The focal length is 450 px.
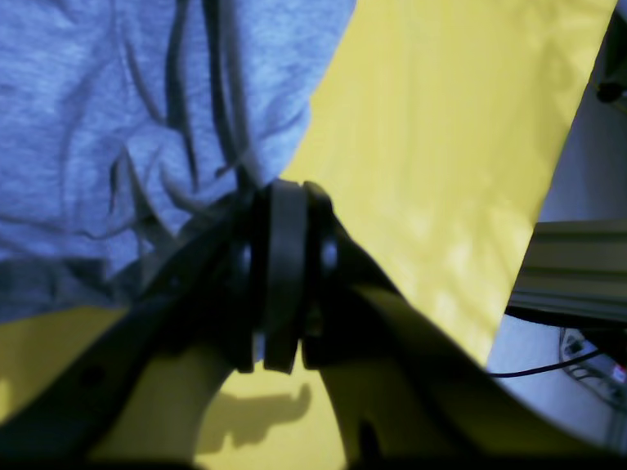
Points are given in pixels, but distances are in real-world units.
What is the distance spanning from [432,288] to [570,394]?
1.722m

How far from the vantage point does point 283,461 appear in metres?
0.205

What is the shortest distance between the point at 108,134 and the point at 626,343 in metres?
2.087

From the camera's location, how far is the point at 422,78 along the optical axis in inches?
10.22

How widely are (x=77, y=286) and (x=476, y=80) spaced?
0.255 meters

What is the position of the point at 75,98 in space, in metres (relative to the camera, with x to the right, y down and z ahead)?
(-0.083, -0.048, 0.148)

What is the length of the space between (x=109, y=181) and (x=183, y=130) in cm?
3.3

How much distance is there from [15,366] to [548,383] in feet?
5.869

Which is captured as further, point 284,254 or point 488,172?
point 488,172

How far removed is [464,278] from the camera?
10.76 inches

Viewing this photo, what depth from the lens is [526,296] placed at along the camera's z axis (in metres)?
0.391

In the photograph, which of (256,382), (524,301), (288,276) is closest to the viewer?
(288,276)

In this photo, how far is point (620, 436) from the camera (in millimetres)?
1792

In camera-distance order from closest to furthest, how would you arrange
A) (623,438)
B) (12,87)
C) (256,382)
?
(12,87), (256,382), (623,438)

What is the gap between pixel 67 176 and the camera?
0.148m

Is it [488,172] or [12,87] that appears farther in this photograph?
[488,172]

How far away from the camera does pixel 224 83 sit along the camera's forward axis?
0.157 metres

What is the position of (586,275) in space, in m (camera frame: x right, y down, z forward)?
(0.198, 0.030, 0.344)

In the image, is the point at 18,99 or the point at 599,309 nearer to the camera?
the point at 18,99

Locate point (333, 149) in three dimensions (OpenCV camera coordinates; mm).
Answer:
(9, -43, 226)

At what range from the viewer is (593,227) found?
35.6 cm

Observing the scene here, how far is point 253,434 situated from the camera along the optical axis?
7.75 inches

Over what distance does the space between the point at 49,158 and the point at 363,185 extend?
0.147m
